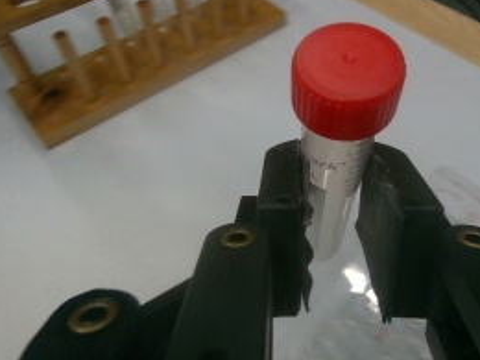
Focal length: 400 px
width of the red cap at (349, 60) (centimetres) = 1.6
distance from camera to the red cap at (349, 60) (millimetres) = 59
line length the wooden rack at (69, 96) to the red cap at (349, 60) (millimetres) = 311
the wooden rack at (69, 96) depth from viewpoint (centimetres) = 30.9
